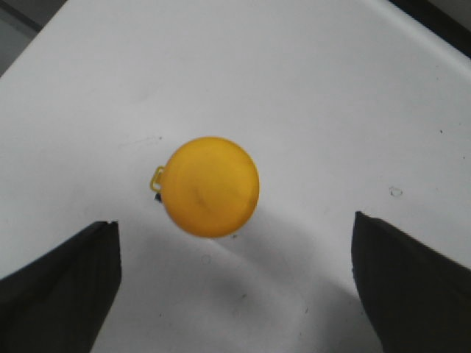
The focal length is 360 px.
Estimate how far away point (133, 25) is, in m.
0.22
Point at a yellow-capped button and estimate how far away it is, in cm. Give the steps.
Position in the image: (208, 180)
Edge pixels: (176, 151), (244, 223)
Apparent size = √((244 − 176)² + (223 − 151)²) = 99 px
True size ≈ 3.8 cm
Distance from the camera = focal length × true size / apparent size = 360 × 3.8 / 99 = 13.8 cm
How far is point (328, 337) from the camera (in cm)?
21.1
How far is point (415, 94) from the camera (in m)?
0.25
